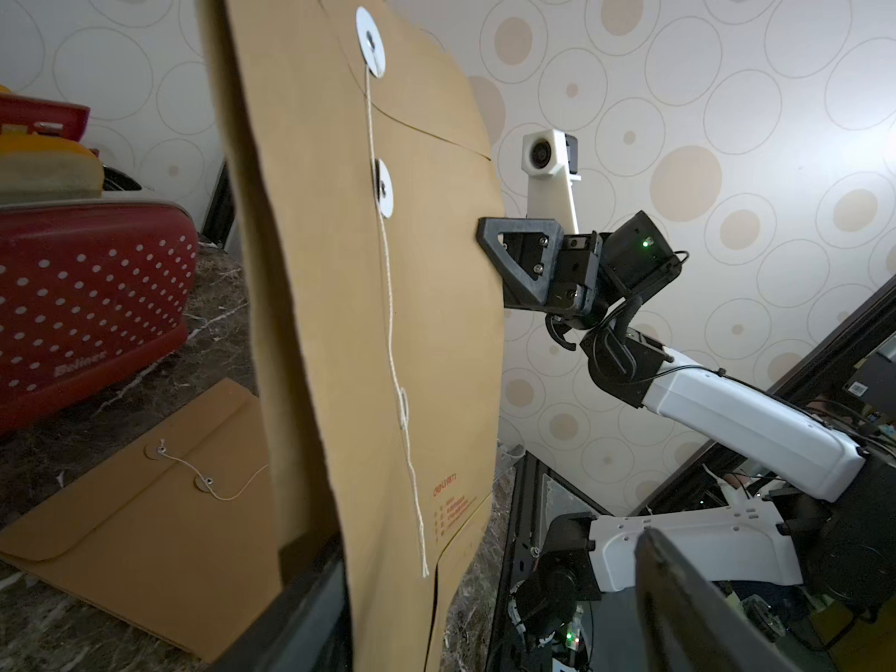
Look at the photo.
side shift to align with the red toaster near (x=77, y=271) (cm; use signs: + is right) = -33.7
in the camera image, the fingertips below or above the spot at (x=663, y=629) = above
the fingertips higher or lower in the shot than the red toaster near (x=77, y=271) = lower
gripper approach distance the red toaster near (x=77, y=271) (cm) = 22.9
